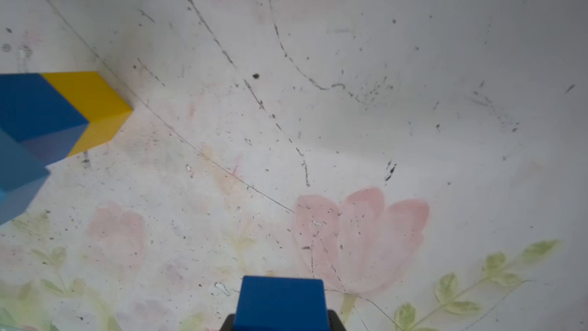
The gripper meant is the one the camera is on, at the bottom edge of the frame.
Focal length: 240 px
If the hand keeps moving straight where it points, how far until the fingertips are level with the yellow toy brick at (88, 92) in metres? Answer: About 0.091 m.
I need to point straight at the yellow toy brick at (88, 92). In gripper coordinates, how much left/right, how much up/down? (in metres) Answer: 0.116 m left, then 0.071 m up.
